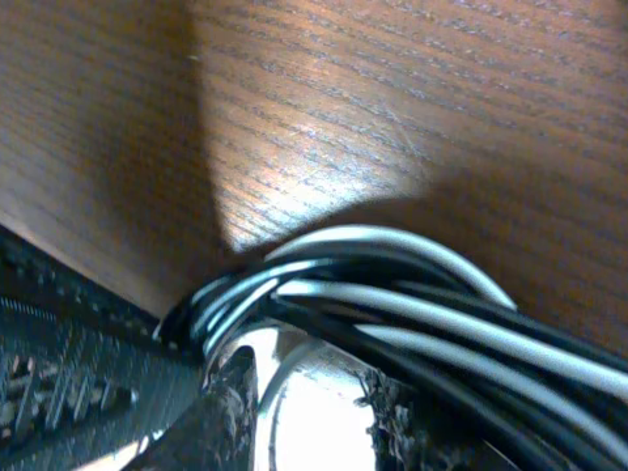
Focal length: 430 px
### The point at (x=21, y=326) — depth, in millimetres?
~65 mm.

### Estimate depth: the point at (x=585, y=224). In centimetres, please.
~7.9 cm.

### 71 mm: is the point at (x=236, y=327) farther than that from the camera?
Yes.

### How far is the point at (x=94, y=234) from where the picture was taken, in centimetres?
~11.8 cm.

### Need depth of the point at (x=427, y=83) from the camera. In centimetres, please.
~8.4 cm.

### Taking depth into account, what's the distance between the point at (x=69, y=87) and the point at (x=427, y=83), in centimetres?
~9.3 cm.

